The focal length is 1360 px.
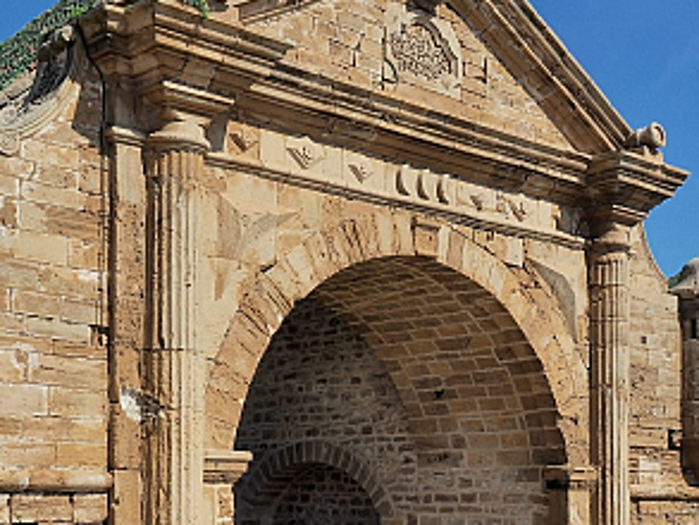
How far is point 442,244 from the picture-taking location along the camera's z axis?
520 inches

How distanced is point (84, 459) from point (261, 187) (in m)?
2.85

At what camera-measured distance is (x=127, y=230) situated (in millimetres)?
10475

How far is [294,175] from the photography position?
1183cm

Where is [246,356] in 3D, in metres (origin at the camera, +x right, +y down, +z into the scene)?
(-0.84, 0.77, 11.16)

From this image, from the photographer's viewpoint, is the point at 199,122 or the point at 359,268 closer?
the point at 199,122

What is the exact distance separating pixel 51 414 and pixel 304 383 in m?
7.38

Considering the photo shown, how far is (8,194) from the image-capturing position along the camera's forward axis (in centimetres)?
982

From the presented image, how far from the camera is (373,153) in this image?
12687 mm

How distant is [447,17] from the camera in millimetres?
13687

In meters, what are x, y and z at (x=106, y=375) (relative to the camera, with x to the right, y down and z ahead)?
(-1.84, 0.86, 10.27)

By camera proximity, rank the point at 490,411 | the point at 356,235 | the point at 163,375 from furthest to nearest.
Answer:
the point at 490,411, the point at 356,235, the point at 163,375

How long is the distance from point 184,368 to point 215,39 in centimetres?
259

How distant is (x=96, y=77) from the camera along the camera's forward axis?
34.8 ft

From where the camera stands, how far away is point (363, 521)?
17.1 metres

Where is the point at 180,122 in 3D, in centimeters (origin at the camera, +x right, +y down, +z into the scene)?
(-133, -109, 1069)

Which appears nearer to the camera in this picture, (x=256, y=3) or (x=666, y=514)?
(x=256, y=3)

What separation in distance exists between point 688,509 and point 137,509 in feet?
26.2

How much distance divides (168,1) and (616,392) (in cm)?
701

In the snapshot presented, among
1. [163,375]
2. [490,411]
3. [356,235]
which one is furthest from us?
[490,411]

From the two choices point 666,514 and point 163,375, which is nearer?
point 163,375

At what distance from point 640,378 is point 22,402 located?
8.17 m

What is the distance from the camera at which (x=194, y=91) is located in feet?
35.0
